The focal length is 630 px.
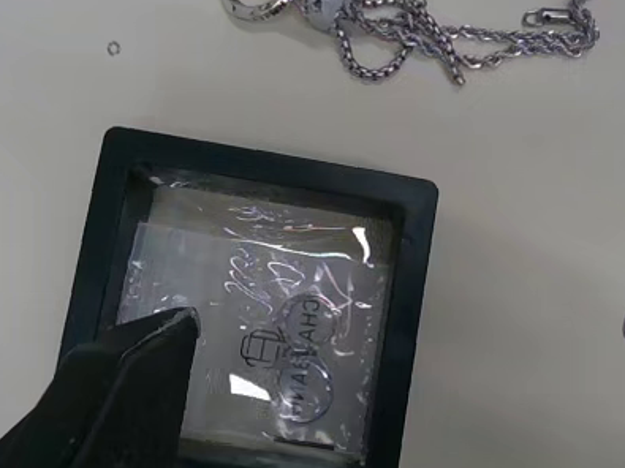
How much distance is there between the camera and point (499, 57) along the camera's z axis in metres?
0.147

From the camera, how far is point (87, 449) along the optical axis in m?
0.062

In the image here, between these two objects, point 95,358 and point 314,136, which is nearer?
point 95,358

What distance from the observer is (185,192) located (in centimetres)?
14.1

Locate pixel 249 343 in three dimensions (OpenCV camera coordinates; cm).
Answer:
(-1.3, 2.3, 13.3)

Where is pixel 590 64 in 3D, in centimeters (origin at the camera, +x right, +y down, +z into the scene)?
(6.6, -4.1, 14.6)

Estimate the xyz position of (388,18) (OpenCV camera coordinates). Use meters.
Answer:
(0.018, -0.051, 0.149)

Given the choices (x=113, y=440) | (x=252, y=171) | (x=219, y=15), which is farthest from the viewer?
(x=219, y=15)

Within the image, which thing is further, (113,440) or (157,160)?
(157,160)

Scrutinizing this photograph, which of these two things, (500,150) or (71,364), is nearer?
(71,364)

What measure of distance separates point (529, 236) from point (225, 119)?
0.241 feet

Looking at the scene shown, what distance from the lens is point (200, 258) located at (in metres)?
0.138

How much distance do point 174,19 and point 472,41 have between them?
7.0cm

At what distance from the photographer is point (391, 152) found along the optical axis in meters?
0.143

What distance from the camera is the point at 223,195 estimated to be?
13.9cm

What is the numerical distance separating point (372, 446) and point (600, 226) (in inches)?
2.78

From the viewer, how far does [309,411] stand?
12.9 centimetres

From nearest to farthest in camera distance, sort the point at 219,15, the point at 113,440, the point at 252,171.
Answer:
the point at 113,440 → the point at 252,171 → the point at 219,15

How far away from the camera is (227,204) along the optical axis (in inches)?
5.52

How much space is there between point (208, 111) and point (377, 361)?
68 millimetres

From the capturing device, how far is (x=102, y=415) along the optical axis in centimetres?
6.6

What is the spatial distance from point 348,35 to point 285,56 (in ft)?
0.052
